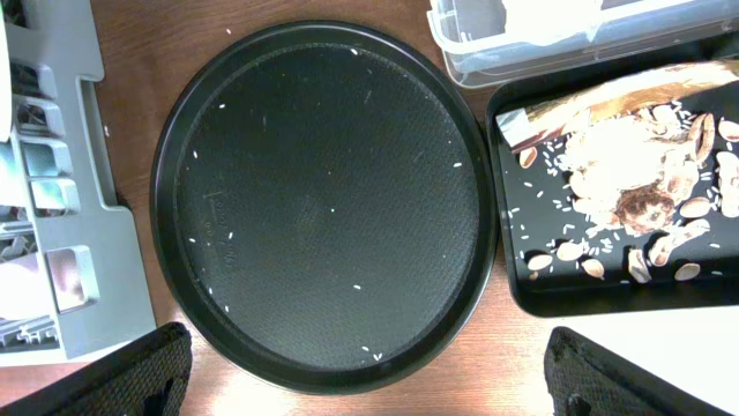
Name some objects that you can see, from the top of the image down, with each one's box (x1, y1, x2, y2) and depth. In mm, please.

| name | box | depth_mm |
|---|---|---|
| clear plastic container | [427, 0, 739, 89] | 232 |
| gray plastic organizer | [0, 0, 156, 366] | 382 |
| round black tray | [151, 22, 498, 394] | 375 |
| black rectangular tray | [486, 32, 739, 317] | 323 |
| nut shell | [696, 113, 716, 165] | 280 |
| nut shell | [718, 120, 739, 142] | 280 |
| nut shell | [518, 147, 538, 169] | 317 |
| nut shell | [680, 196, 711, 218] | 287 |
| nut shell | [557, 242, 583, 261] | 315 |
| nut shell | [628, 248, 652, 284] | 301 |
| nut shell | [528, 254, 553, 272] | 322 |
| nut shell | [581, 259, 605, 280] | 310 |
| nut shell | [674, 263, 701, 281] | 292 |

